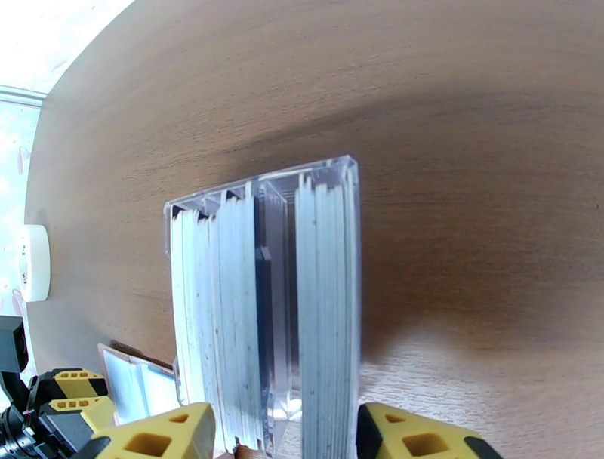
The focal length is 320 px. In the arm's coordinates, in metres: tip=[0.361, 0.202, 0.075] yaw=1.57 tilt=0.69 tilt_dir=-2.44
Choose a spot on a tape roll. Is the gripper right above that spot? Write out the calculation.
Tape roll: at (34, 255)
Going straight down, the gripper lands at: (304, 408)
Gap right in the image ≈ -0.425 m
Gap up in the image ≈ 0.052 m
Image right, in the arm's axes = (cos(yaw), sin(yaw)) = (cos(1.57), sin(1.57)) = (0.001, 1.000)
Image up, in the arm's axes = (-sin(yaw), cos(yaw)) = (-1.000, 0.001)
Move = gap right * image right + gap up * image up = -0.425 * (0.001, 1.000) + 0.052 * (-1.000, 0.001) = (-0.052, -0.425) m
Goal = tip + move = (0.361, 0.202) + (-0.052, -0.425) = (0.309, -0.223) m
Length of the move = sqrt((-0.052)^2 + (-0.425)^2) = 0.428 m
Lined up (within 0.02 m)? 0.428 >= 0.02, so no
